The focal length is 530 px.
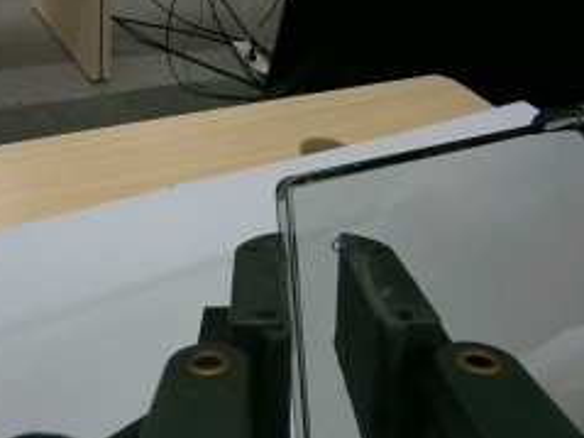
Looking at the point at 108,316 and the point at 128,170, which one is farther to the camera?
the point at 128,170

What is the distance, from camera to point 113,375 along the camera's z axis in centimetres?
22.0

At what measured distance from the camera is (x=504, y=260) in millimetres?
173

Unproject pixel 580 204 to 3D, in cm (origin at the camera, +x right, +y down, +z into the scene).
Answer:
(9.8, -0.5, 18.5)

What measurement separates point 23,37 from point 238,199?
1.816m

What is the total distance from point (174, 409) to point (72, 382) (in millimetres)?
178

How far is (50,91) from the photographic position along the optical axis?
1.597 meters

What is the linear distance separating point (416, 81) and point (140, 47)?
1.591 m

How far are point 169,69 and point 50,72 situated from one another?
1.306ft

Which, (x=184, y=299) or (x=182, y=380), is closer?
(x=182, y=380)

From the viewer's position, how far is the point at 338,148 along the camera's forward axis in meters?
0.404

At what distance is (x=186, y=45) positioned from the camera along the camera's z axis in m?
2.041

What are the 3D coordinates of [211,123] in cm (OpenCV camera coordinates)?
(-6.5, -7.5, 42.3)

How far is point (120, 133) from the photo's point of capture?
38.3 cm

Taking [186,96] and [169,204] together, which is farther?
[186,96]

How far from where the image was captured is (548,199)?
6.91 inches

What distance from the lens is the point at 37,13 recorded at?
1937 mm

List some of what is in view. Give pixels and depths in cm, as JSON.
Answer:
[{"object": "lid", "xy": [492, 270], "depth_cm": 17.1}]
